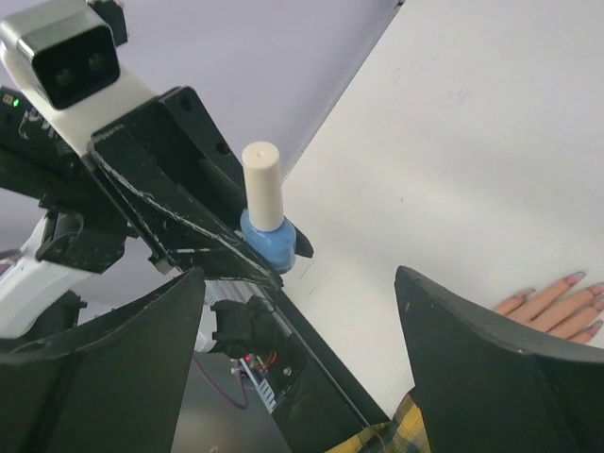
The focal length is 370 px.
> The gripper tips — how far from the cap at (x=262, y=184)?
1.5 in
